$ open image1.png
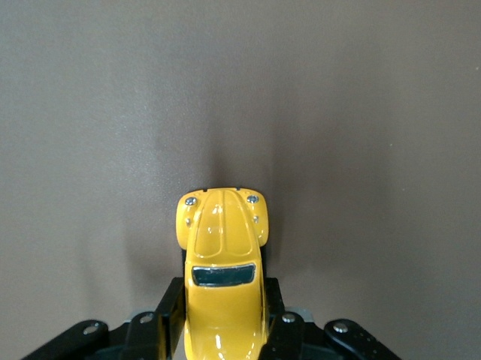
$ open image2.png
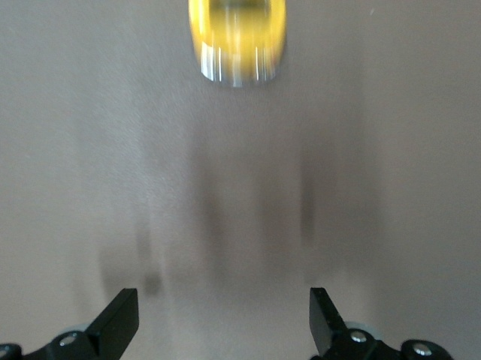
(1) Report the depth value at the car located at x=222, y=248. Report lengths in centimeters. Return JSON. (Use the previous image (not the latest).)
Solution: {"answer_cm": 13.3}
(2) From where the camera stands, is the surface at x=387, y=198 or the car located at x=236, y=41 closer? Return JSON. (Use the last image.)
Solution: {"answer": "car located at x=236, y=41"}
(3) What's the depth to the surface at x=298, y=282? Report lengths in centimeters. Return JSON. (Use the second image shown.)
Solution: {"answer_cm": 16.7}
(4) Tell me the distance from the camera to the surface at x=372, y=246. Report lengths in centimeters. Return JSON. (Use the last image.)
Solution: {"answer_cm": 16.9}
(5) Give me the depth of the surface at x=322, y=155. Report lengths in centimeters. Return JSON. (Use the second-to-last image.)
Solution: {"answer_cm": 15.4}
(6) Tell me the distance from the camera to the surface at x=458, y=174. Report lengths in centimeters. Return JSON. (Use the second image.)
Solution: {"answer_cm": 16.9}
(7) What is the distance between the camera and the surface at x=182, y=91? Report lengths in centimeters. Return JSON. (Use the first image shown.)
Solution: {"answer_cm": 14.5}
